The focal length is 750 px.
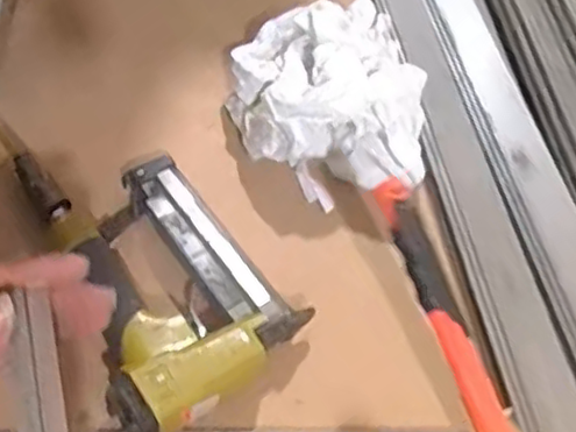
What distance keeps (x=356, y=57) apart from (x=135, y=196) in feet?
0.69

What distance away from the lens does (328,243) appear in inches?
23.47

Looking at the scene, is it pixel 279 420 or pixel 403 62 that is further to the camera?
pixel 403 62

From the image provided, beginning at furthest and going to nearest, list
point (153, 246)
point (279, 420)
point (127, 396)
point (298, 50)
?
point (298, 50) > point (153, 246) > point (279, 420) > point (127, 396)

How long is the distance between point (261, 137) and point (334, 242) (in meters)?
0.10

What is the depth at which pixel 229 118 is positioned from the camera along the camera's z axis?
2.100 feet

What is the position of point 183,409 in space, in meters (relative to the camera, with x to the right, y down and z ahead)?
(-0.066, 0.120, 0.469)

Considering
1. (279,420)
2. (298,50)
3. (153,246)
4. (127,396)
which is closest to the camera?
(127,396)

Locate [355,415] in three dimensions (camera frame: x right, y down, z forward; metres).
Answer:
(0.046, 0.137, 0.532)

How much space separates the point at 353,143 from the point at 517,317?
177mm

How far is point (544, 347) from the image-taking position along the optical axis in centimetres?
54.6

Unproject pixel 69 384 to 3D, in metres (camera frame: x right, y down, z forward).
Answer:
(-0.146, 0.112, 0.492)

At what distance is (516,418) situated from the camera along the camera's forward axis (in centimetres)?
52.3

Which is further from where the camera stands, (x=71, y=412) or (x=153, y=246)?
(x=153, y=246)

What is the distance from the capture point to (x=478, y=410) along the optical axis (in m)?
0.48

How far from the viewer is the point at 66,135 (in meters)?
0.63

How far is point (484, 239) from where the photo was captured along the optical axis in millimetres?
591

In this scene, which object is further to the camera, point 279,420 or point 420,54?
point 420,54

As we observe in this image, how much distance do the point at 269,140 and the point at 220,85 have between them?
0.10 meters

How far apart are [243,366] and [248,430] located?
4.5 centimetres

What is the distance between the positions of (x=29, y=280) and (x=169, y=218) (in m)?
0.23

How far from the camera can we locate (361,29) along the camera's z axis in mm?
632

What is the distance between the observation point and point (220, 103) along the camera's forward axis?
65.3 centimetres
